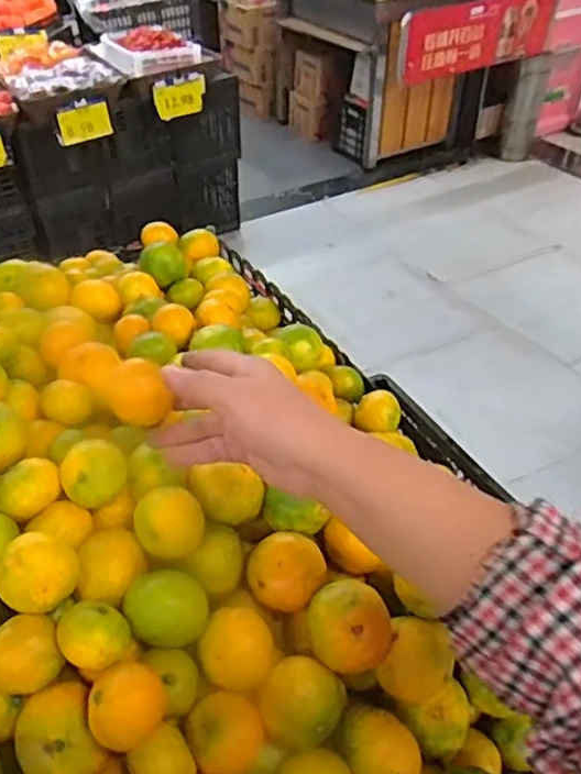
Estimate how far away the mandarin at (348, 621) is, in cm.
42.2
